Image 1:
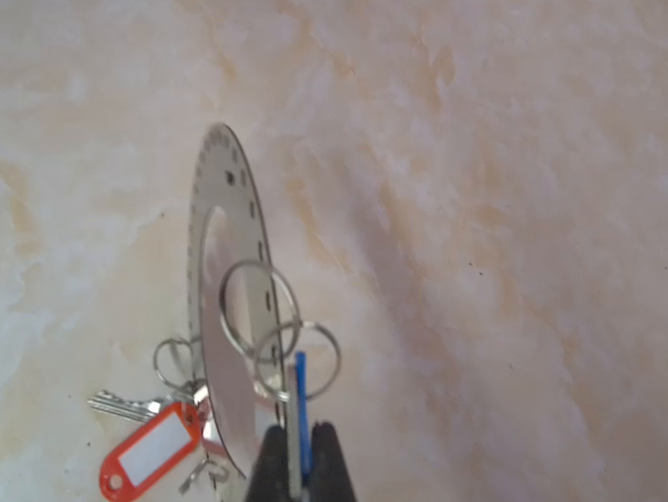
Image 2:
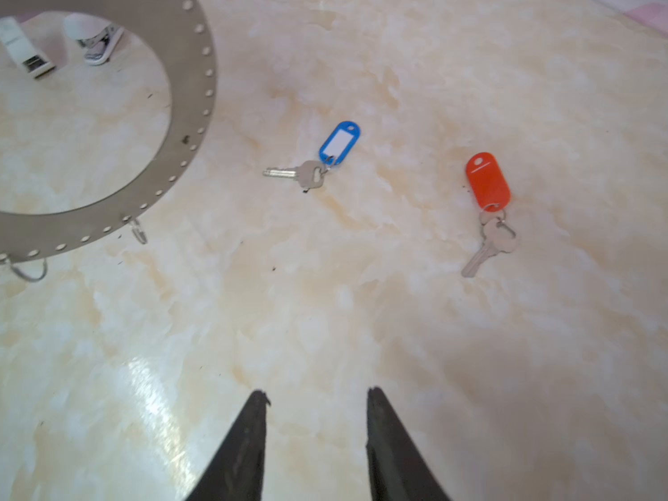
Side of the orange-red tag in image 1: left.
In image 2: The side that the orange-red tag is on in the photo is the right.
